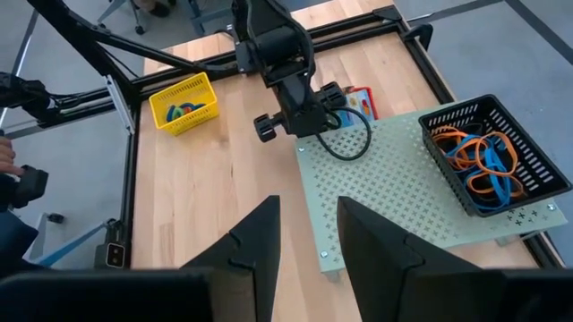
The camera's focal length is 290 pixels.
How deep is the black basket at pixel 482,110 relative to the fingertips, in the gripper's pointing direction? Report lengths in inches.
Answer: about 12.7 inches
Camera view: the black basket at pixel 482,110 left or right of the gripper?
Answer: right
